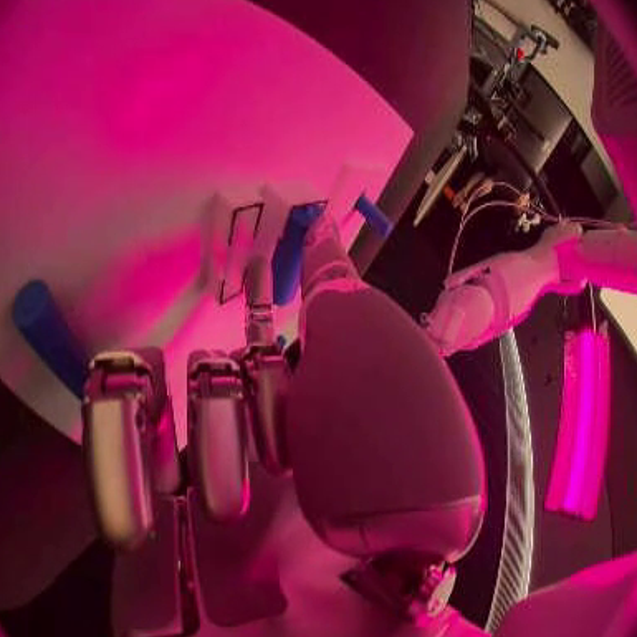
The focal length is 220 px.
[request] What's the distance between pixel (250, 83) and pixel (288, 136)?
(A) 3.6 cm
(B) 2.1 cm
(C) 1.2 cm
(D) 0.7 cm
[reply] (A) 3.6 cm
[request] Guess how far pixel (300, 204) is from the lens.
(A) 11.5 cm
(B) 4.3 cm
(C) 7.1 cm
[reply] (A) 11.5 cm
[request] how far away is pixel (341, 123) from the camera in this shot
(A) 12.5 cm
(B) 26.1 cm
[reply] (A) 12.5 cm
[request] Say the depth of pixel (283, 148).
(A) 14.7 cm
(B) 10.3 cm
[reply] (B) 10.3 cm
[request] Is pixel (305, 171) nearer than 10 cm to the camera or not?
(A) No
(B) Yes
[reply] (A) No
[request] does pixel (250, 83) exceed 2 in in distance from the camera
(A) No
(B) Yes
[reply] (B) Yes
